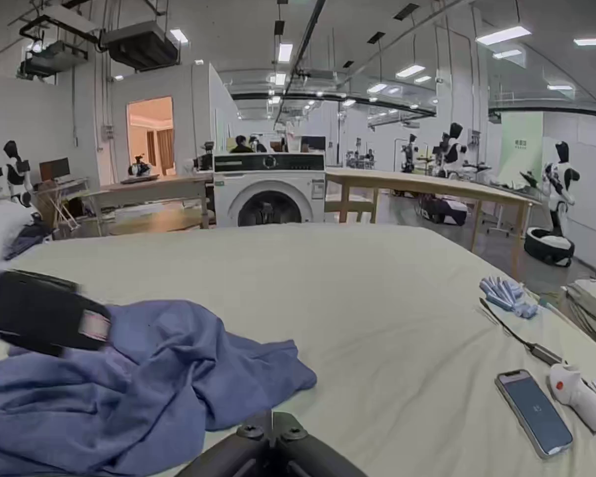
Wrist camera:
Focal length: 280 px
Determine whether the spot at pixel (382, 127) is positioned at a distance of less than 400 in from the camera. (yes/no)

yes

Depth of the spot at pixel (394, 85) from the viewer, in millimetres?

It's roughly 7121 mm from the lens.

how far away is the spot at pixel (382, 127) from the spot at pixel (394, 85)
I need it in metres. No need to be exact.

Looks like 1.44 m.

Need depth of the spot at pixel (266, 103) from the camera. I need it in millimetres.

The camera is 7498 mm from the spot at pixel (266, 103).

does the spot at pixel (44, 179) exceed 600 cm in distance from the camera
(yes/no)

no

